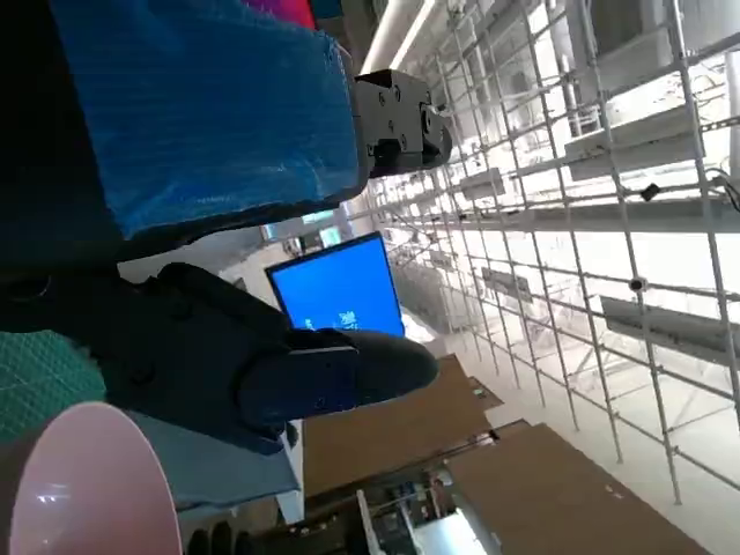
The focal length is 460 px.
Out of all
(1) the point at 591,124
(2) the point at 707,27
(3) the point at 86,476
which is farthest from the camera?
(1) the point at 591,124

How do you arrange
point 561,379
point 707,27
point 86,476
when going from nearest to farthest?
point 86,476
point 707,27
point 561,379

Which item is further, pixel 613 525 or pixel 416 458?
pixel 416 458

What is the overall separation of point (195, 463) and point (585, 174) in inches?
125.99

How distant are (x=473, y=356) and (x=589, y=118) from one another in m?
3.42

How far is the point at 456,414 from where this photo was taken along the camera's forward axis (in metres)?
4.02

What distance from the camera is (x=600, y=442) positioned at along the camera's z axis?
3812mm

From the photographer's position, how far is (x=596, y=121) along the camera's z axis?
9.984ft

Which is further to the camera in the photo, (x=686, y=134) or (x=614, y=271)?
(x=614, y=271)

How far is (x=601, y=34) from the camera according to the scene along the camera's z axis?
9.072 feet

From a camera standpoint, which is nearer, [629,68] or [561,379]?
[629,68]

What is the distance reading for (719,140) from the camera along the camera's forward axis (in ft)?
7.52

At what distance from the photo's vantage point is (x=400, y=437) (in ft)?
12.40

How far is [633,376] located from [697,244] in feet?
4.47

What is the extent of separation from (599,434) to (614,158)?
2.33 meters

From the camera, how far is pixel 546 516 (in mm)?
2903

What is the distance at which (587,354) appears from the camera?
3958 mm

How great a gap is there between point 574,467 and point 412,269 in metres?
3.56

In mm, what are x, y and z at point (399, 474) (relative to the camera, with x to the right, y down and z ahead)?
(245, 1541, 3587)

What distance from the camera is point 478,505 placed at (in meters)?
3.09

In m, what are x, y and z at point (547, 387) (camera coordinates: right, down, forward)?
(1.808, 1.086, 4.565)

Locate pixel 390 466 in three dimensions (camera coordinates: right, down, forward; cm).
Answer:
(17.1, 146.8, 356.7)

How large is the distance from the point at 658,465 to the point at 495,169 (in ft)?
9.30
